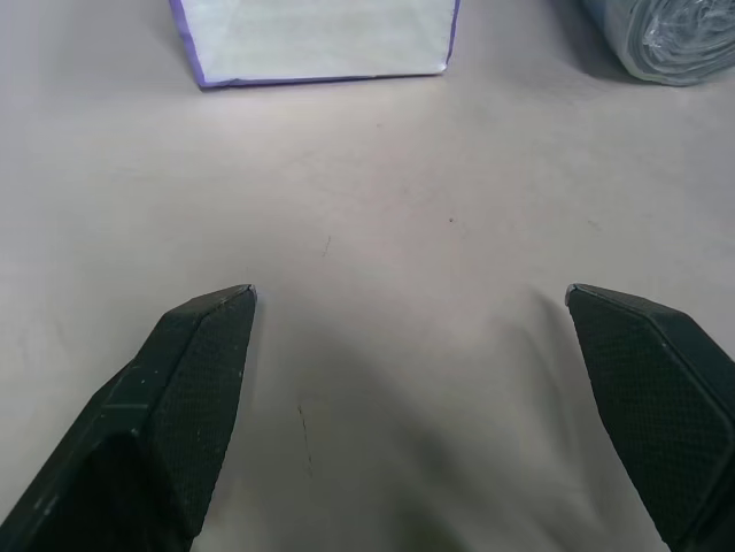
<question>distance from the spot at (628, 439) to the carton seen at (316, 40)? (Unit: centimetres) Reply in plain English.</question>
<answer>Best guess: 13.8cm.</answer>
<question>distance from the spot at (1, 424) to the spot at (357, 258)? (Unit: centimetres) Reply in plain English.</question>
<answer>Best guess: 8.2cm.</answer>
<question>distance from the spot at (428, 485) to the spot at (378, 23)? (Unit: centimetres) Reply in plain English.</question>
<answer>Best guess: 13.4cm.</answer>
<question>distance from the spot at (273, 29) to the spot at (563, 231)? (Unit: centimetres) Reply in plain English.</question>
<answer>Best guess: 10.6cm.</answer>
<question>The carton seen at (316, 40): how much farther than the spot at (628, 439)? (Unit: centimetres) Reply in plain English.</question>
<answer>Estimated 6.9cm.</answer>
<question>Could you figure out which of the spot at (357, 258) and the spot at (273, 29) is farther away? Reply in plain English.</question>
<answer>The spot at (273, 29), I'd say.</answer>
